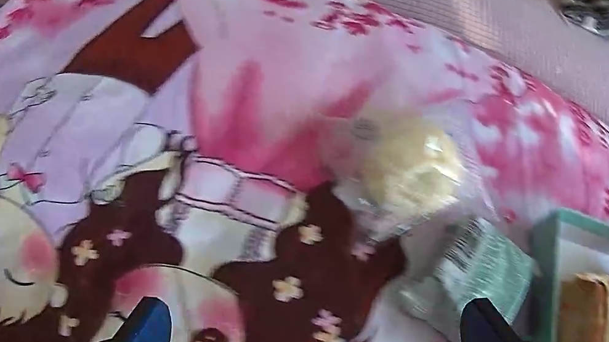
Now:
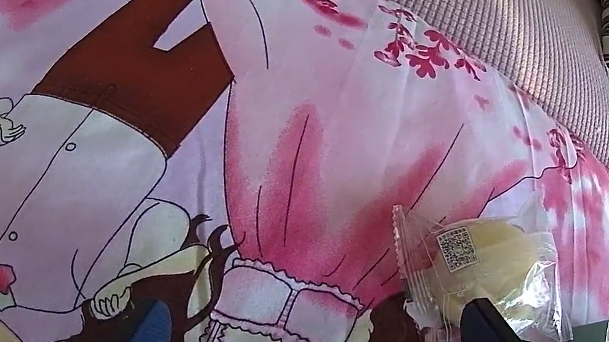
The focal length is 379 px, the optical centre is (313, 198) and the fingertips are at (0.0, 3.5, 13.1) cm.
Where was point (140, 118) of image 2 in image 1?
[132, 78]
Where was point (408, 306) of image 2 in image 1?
[337, 191]
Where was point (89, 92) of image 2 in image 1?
[98, 68]
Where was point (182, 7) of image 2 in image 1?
[163, 10]
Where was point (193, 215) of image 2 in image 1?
[167, 131]
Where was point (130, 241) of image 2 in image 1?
[123, 150]
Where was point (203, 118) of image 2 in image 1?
[177, 73]
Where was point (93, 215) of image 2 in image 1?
[99, 136]
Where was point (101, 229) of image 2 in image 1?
[103, 145]
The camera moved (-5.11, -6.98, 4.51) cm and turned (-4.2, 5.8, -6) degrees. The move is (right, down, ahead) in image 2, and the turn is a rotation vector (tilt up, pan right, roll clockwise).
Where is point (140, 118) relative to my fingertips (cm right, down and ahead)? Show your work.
Same point in image 1: (132, 78)
Lens distortion: too large to triangulate
Depth ≈ 15.1 cm
Right of the camera ≈ -7.6 cm
Down from the camera ≈ -3.5 cm
From the fingertips = (right, down, depth) − fingertips = (-7.6, -3.5, 15.1) − (0.0, 3.5, 13.1) = (-7.6, -7.0, 2.0) cm
Is that point where the fingertips would close? no
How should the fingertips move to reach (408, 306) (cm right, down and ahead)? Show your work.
Same point in image 1: (337, 191)
Lens distortion: small
With the camera's turn undone = (337, 191) rotated by (4.2, -5.8, 6) degrees = (301, 164)
Shift in y = 164 − 306 = -142 px
Pixels from centre = 164 − 198 = -34 px
Depth = (focal length × move down − pixels from centre × move ahead) / shift = (379 × (-6.98) − (-34) × 4.51) / (-142) = (-2645.42 − (-153.34)) / (-142) = -2492.08 / (-142) = 17.5 cm
Right of the camera ≈ 4.7 cm
Down from the camera ≈ 5.3 cm
From the fingertips = (right, down, depth) − fingertips = (4.7, 5.3, 17.5) − (0.0, 3.5, 13.1) = (4.7, 1.8, 4.4) cm
Is that point where the fingertips would close? no
